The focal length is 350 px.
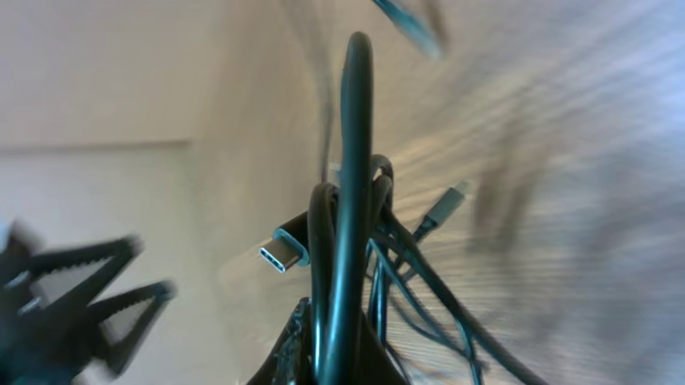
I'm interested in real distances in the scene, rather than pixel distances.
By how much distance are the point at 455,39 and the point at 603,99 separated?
0.089 m

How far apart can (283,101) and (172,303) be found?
735mm

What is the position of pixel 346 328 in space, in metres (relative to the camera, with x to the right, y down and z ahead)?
(0.001, 0.024, 0.061)

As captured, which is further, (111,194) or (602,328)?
(111,194)

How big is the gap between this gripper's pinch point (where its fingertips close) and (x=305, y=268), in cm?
34.8

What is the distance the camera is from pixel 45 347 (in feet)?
0.660

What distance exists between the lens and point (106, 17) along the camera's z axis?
1.726ft

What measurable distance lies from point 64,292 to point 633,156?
309 mm

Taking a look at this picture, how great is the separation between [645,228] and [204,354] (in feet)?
3.327

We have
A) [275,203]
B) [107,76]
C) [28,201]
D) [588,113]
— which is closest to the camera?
[588,113]

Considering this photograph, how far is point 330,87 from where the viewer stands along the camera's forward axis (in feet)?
1.077

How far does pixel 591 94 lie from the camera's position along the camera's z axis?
151 millimetres

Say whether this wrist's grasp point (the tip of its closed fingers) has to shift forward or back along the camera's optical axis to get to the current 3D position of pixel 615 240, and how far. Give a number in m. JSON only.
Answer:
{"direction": "forward", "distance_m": 0.056}

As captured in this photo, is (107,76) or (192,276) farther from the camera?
(192,276)

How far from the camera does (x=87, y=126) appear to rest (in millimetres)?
800

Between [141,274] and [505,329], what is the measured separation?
932mm

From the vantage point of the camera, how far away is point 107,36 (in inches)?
22.08

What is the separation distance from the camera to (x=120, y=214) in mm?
894

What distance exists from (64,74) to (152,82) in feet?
0.468

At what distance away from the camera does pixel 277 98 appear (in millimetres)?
434

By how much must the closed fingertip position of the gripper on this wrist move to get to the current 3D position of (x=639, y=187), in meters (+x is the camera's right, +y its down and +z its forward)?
(0.124, -0.036, 0.047)

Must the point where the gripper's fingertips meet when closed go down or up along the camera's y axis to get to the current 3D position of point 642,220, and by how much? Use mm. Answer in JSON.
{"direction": "up", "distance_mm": 22}

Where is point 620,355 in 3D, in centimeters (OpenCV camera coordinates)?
(12.7, 7.5, 15.6)

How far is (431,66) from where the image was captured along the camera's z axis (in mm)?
223

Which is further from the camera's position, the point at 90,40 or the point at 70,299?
the point at 90,40

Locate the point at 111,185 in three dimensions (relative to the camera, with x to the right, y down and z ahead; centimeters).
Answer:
(-59.5, -1.4, 90.1)

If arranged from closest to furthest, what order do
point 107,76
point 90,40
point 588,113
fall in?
point 588,113 → point 90,40 → point 107,76
